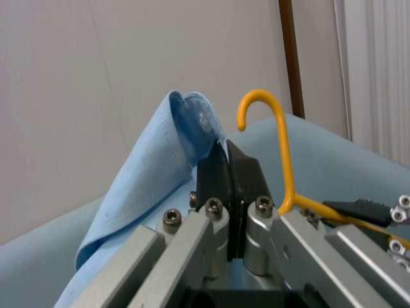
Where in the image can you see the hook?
(282, 138)

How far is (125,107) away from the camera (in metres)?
0.616

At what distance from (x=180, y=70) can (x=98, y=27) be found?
0.249 metres

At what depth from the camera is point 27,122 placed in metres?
0.516

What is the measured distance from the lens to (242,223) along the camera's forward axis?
10.1 centimetres

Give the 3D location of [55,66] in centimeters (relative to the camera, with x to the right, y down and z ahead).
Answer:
(-38.5, -17.2, 53.7)

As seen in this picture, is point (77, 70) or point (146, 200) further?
point (77, 70)

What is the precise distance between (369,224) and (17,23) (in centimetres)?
74.9

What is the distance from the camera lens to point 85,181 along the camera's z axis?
57.6 cm

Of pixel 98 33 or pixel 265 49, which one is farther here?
pixel 265 49

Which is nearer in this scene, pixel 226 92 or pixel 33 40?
pixel 33 40

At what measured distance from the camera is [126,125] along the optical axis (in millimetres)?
617

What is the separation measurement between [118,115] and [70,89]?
0.421 ft

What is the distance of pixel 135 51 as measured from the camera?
62.7 centimetres

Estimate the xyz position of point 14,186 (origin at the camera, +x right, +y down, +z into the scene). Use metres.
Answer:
(-0.465, 0.059, 0.509)

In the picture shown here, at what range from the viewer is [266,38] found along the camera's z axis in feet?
2.738

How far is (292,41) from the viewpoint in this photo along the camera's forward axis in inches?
33.90
